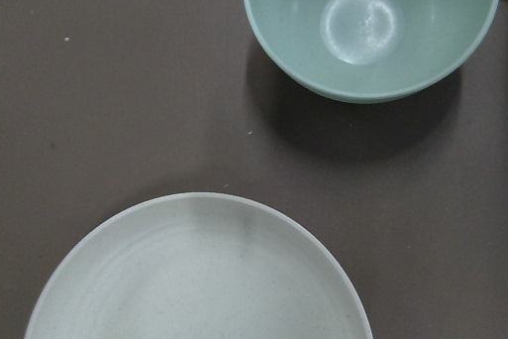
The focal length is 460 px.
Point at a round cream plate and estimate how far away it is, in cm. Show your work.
Location: (199, 309)
Edge pixels: (35, 308), (362, 308)
Size in pixels = 362 - 35 = 327 px
Actual size ≈ 18.4 cm
Depth = focal length * actual size / size in pixels = 460 * 18.4 / 327 = 25.9 cm
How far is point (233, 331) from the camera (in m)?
0.274
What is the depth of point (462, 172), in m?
0.277
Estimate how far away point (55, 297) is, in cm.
26.2
